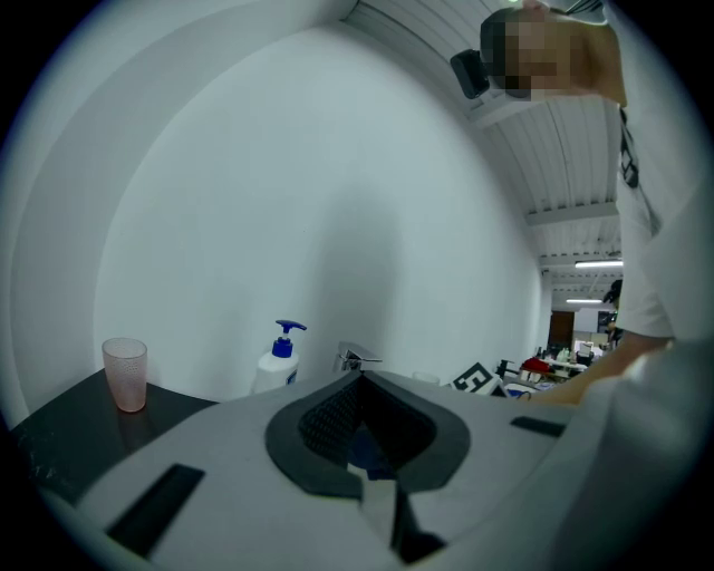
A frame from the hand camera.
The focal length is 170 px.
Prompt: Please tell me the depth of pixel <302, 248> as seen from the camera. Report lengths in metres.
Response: 0.337 metres.

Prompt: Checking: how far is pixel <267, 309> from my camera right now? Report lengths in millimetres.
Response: 305 millimetres.

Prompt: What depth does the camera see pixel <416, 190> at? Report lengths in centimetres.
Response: 50.4 centimetres.

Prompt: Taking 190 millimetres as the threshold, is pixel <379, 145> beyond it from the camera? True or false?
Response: True.

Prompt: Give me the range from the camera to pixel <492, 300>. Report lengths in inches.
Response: 32.5 inches.

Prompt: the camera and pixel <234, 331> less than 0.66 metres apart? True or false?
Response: True.

